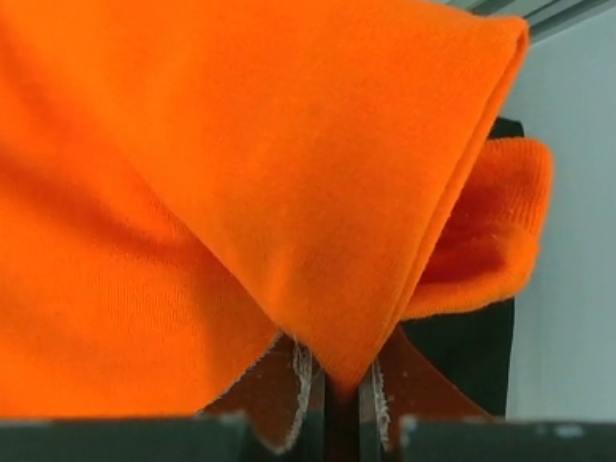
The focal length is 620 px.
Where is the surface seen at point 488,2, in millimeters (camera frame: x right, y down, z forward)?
(89, -113, 298)

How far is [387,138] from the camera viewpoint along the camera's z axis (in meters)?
0.109

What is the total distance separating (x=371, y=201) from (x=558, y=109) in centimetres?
21.9

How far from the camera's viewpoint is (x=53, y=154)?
0.510 feet

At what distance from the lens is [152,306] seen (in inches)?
5.94

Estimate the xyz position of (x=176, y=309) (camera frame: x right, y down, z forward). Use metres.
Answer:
(-0.031, 0.019, 0.150)

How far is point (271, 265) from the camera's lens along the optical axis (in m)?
0.115

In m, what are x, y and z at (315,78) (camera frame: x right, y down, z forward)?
(0.002, -0.029, 0.117)

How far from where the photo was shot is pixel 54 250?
0.155 metres

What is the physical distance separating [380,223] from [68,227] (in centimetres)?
8.6

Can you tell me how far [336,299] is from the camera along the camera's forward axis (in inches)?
4.23

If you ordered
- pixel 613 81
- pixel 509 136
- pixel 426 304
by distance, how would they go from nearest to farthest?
pixel 426 304 < pixel 613 81 < pixel 509 136

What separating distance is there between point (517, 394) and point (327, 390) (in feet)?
0.846

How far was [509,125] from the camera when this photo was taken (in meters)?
0.291

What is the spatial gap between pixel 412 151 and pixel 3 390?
11.5 centimetres

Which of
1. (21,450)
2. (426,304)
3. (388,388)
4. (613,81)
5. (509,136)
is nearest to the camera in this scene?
(21,450)

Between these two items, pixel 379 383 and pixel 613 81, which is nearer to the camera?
pixel 379 383

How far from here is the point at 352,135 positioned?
11.2 centimetres

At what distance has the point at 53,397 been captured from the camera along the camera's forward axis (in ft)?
0.501

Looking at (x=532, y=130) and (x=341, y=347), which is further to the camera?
(x=532, y=130)

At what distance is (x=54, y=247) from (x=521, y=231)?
11.0cm

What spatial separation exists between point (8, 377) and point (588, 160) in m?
0.241

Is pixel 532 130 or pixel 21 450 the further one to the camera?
pixel 532 130
